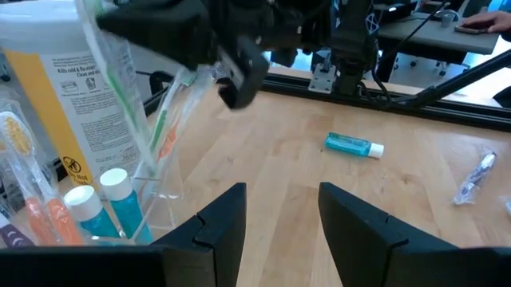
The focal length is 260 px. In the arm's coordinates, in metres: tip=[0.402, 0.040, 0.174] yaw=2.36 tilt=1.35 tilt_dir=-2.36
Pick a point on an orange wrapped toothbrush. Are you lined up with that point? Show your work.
Orange wrapped toothbrush: at (37, 215)
Where the gripper would land if lowered vertically: below the image
Gap right in the image ≈ -0.163 m
Gap up in the image ≈ 0.044 m
Image right, in the arm's axes = (cos(yaw), sin(yaw)) = (cos(2.36), sin(2.36)) = (-0.710, 0.704)
Image up, in the arm's axes = (-sin(yaw), cos(yaw)) = (-0.704, -0.710)
Move = gap right × image right + gap up × image up = -0.163 × (-0.710, 0.704) + 0.044 × (-0.704, -0.710) = (0.085, -0.146) m
New position = tip + move = (0.402, 0.040) + (0.085, -0.146) = (0.487, -0.106) m
Distance to move = √(0.085² + (-0.146)²) = 0.169 m
Lined up (within 0.02 m)? 0.169 ≥ 0.02, so no
